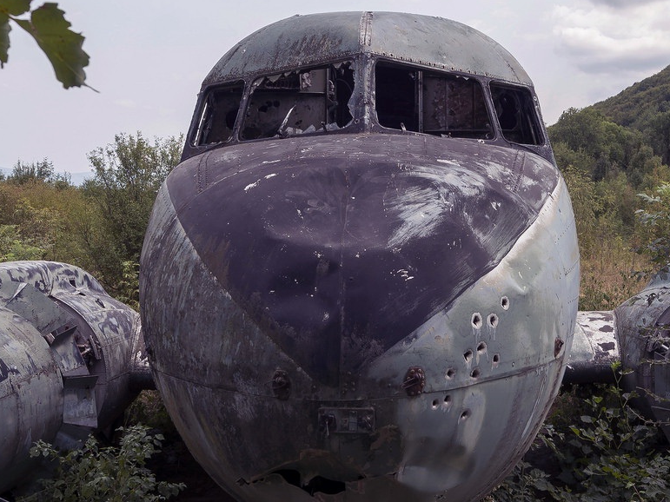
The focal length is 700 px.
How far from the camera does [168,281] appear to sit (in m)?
3.10

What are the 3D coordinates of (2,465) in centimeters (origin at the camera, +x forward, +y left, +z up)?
(462, 215, -141)

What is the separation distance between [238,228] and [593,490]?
13.1 ft

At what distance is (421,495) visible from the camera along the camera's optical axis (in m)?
2.71

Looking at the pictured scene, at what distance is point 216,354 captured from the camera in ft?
8.91

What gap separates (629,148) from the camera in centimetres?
4680

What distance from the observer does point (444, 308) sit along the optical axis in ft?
8.49

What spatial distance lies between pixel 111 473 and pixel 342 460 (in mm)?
2858

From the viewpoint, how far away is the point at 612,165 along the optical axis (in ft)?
136

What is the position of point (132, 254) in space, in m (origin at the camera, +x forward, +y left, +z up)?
(12.53, 3.52, -0.09)

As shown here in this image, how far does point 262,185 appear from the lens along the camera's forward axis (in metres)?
3.11

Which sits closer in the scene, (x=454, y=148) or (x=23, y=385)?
(x=454, y=148)

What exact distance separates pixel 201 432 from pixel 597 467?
3.75 m

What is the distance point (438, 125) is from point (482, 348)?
241 centimetres

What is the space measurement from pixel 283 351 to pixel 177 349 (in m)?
0.63

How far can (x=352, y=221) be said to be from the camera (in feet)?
8.96

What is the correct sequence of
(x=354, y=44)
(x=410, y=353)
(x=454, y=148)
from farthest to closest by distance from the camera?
(x=354, y=44), (x=454, y=148), (x=410, y=353)

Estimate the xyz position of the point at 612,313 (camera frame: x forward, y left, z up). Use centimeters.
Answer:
(748, -304, -68)

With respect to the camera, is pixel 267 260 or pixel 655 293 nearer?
pixel 267 260

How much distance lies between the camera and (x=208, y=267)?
2.87 m

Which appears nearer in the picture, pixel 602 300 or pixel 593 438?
pixel 593 438

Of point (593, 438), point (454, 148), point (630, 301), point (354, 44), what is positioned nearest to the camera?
point (454, 148)

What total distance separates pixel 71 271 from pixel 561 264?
443cm
